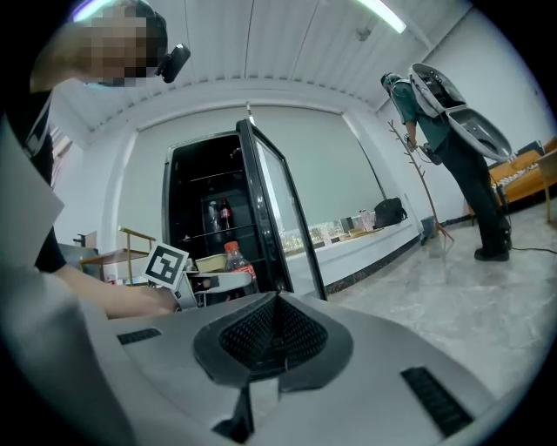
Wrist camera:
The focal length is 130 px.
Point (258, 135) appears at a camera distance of 55.8 centimetres.
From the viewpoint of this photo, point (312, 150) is 152.3 centimetres away.
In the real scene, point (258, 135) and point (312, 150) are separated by 121.5 centimetres, point to point.
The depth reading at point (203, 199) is 71.8 centimetres.
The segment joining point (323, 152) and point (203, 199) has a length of 157.1 centimetres.
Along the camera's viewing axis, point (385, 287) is 74.9 centimetres out.
